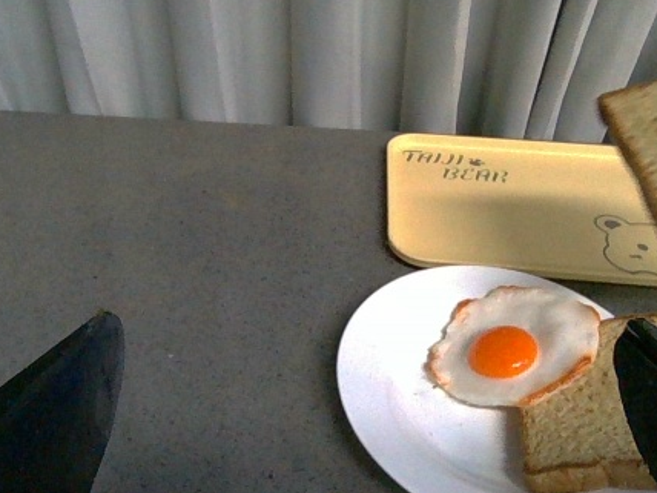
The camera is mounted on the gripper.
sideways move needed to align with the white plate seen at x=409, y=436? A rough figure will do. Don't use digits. Right: forty-nine millimetres
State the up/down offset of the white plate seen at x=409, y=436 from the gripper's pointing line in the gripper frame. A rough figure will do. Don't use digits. Down: two hundred twenty-one millimetres
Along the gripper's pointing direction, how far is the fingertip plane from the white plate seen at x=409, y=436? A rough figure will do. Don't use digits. One hundred fifty-nine millimetres
